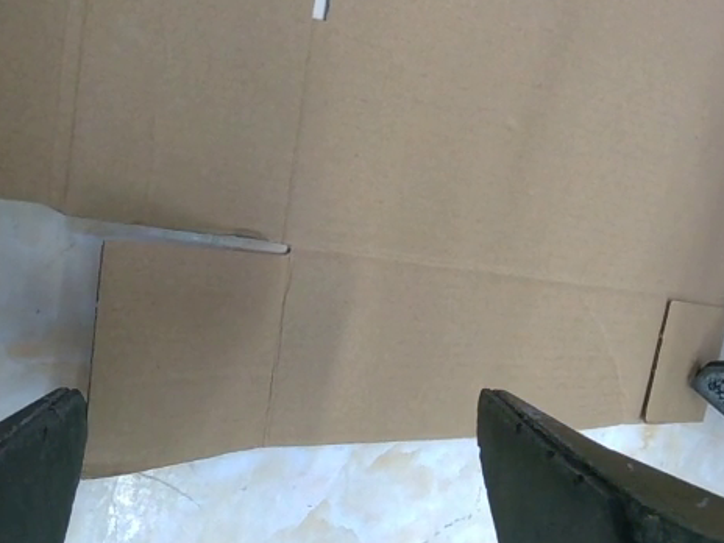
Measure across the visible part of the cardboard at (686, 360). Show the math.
Real span ≈ 5.6 cm
Edges: (672, 422), (699, 305)
Span in pixels = √((699 - 672)² + (422 - 305)²) = 120 px
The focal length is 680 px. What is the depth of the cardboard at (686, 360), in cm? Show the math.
Distance from the camera = focal length · real span / span in pixels = 680 · 5.6 / 120 = 31.7 cm
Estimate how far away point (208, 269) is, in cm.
17.4
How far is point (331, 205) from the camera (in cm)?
19.1
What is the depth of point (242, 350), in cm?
18.5
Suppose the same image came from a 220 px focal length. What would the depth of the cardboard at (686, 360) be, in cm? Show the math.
Distance from the camera = focal length · real span / span in pixels = 220 · 5.6 / 120 = 10.3 cm
